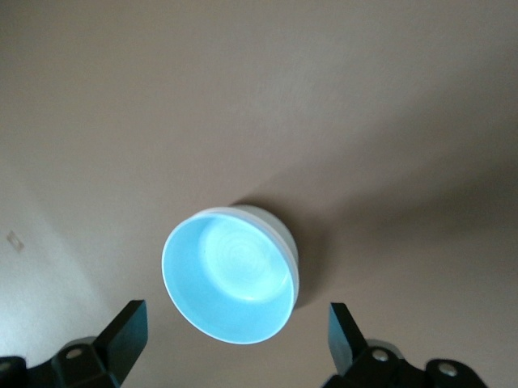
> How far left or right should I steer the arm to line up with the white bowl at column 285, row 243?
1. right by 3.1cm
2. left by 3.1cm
1
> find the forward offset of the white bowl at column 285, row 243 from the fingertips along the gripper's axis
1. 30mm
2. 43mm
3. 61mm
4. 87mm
4
